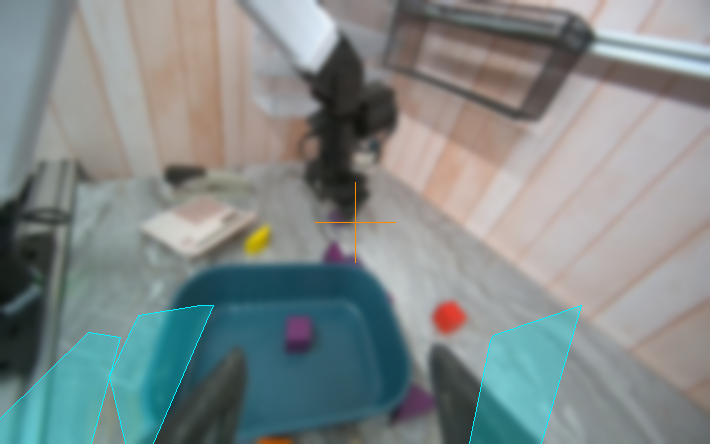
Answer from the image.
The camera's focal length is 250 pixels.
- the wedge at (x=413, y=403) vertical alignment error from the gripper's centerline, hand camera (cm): down by 19.8
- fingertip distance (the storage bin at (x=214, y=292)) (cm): 26.9
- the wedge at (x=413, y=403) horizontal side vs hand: right
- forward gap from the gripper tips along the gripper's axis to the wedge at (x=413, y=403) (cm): 9.4
